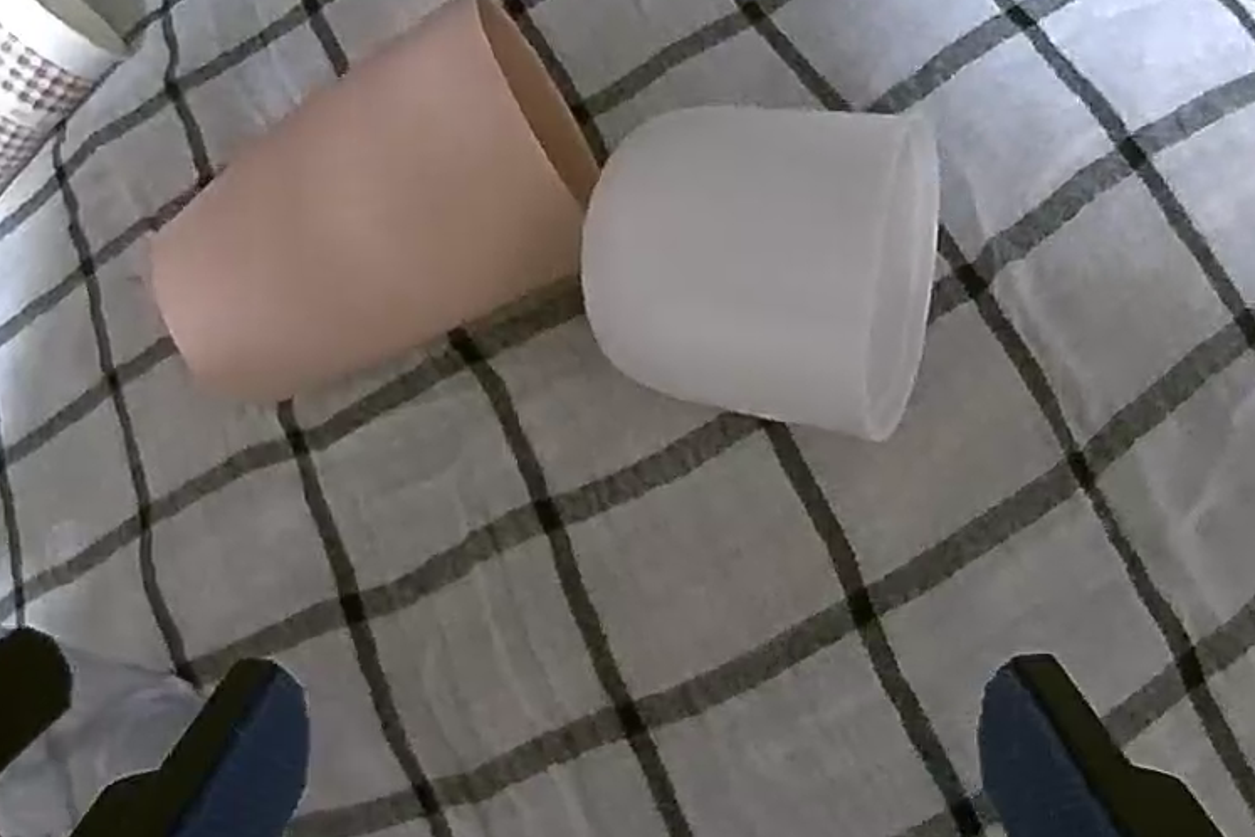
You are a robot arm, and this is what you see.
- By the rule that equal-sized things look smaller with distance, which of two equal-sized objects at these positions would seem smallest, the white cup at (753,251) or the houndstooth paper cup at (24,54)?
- The houndstooth paper cup.
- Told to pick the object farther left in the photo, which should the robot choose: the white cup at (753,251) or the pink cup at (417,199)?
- The pink cup.
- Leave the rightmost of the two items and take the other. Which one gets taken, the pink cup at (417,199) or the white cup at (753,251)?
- The pink cup.
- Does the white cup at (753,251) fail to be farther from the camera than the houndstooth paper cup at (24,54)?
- Yes.
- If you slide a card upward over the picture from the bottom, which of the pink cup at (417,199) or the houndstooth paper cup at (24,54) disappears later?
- The houndstooth paper cup.
